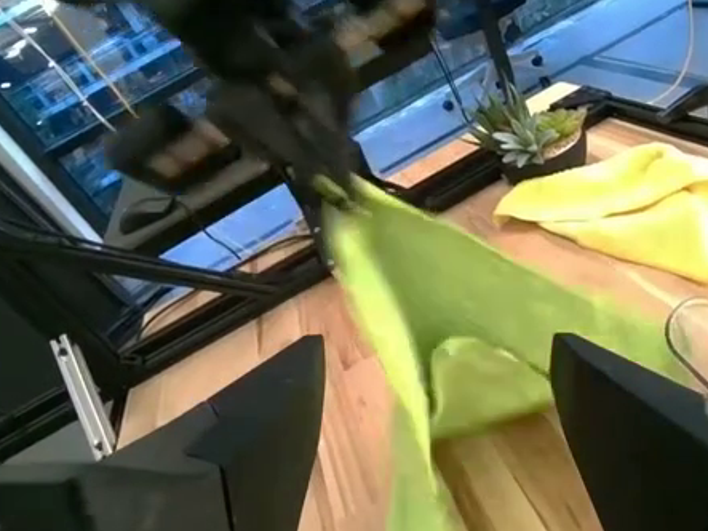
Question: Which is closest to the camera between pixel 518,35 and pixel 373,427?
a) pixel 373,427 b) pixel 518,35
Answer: a

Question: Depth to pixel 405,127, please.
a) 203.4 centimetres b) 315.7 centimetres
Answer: b

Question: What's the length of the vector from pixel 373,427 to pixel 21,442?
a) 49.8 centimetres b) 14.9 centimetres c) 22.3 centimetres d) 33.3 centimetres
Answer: a

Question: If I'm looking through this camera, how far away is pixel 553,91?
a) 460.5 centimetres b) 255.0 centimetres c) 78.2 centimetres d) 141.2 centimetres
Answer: c

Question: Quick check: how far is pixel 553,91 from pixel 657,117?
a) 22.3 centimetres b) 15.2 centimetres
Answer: a

